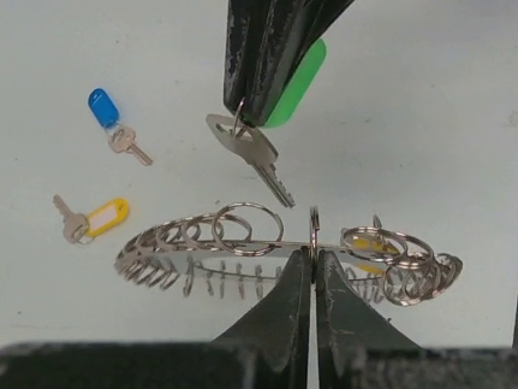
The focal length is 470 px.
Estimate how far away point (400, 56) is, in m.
0.417
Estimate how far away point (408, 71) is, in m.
0.411
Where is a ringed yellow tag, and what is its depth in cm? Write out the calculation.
Pixel: (113, 213)
Edges: (89, 227), (127, 204)
Apparent span = √((127 − 89)² + (227 − 204)²) = 44 px
True span ≈ 4.1 cm
Distance = focal length × true span / apparent span = 470 × 4.1 / 44 = 43.8 cm
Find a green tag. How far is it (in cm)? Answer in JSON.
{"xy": [297, 87], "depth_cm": 14.9}
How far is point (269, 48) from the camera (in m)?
0.120
